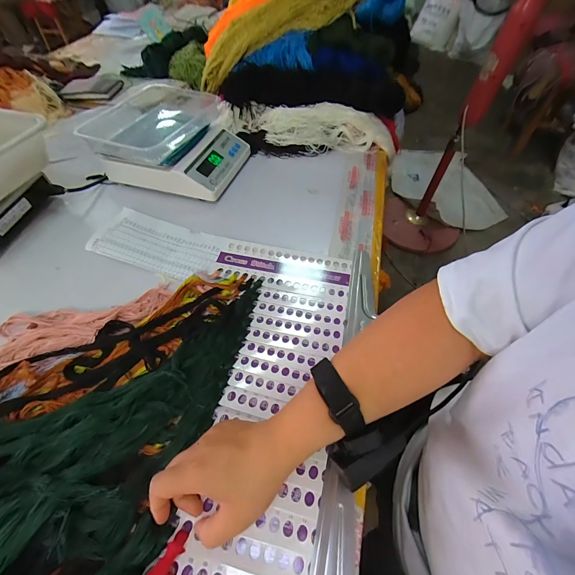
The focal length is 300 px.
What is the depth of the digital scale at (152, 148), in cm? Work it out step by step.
Opposite edges: (88, 146), (250, 146)
Actual size ~ 32.9 cm
Size in pixels = 250 - 88 = 162 px
Distance from the camera = focal length * actual size / size in pixels = 300 * 32.9 / 162 = 60.9 cm
